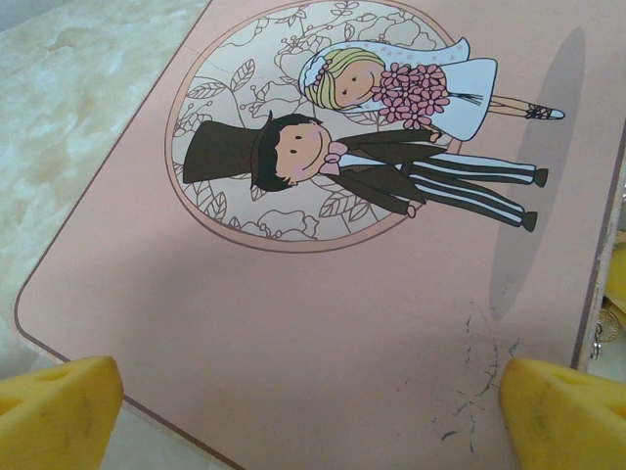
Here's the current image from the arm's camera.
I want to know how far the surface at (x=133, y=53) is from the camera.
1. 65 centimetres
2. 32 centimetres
2.
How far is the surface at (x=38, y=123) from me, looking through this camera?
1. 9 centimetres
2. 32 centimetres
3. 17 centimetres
2.
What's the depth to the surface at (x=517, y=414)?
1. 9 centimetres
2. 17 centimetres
1.
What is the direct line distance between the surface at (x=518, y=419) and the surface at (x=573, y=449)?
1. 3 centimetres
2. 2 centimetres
2.
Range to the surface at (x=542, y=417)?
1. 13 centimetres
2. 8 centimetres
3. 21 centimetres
2.
